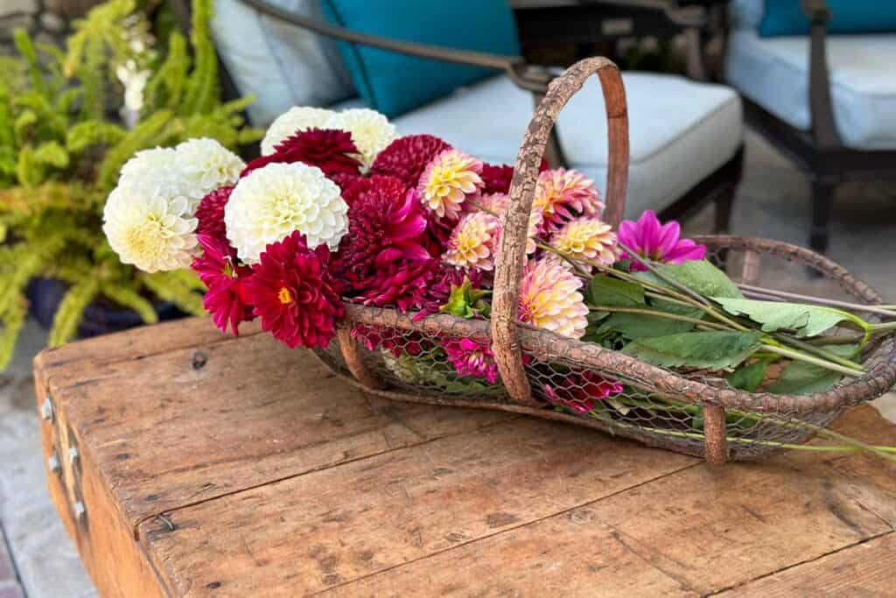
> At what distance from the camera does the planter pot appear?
Estimated at 2.31m.
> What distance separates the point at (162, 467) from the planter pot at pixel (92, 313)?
Looks like 1.04m.
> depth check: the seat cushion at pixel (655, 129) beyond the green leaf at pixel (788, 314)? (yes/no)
Yes
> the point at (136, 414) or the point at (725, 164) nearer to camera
Pretty sure it's the point at (136, 414).
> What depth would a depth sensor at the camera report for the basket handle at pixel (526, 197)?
Close to 1.20m.
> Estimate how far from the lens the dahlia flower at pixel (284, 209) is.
The dahlia flower at pixel (284, 209) sits about 1.27m away.
